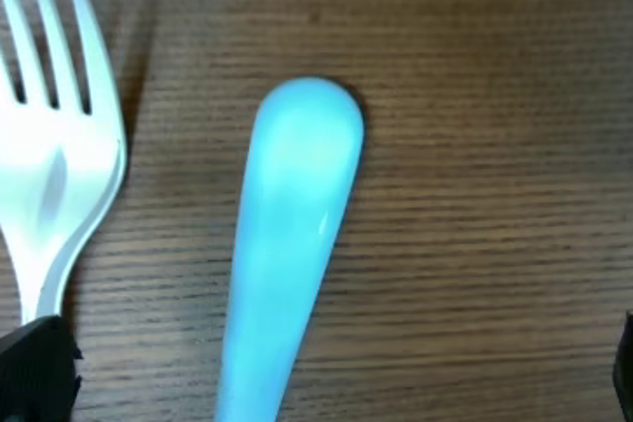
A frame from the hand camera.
**Question:** Looking at this photo, what's the depth of the light blue utensil handle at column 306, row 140, in centimetres?
**Answer:** about 11.7 centimetres

**Question:** Tell me the end-effector-frame translation to the white fork at column 58, row 145. Give it in centimetres.
**Answer:** 6.0 centimetres to the left, 2.0 centimetres up, 3.6 centimetres forward

**Question:** The light blue utensil handle: does the gripper go up or down in its camera picture to point straight at it?
**Answer:** up

